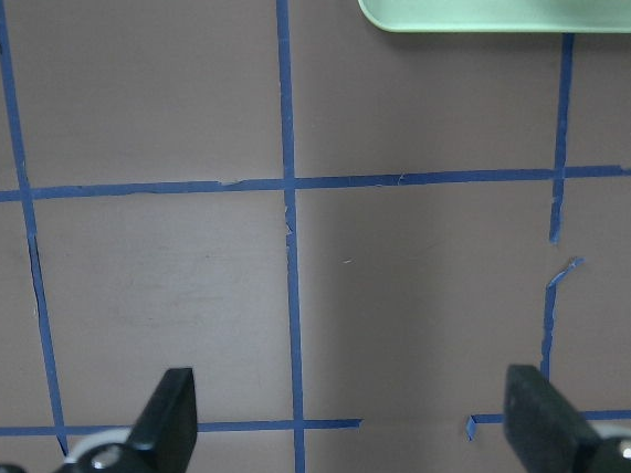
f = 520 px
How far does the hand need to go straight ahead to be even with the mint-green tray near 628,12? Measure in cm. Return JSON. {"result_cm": 31.4}
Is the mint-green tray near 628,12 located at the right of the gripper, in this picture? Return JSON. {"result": true}
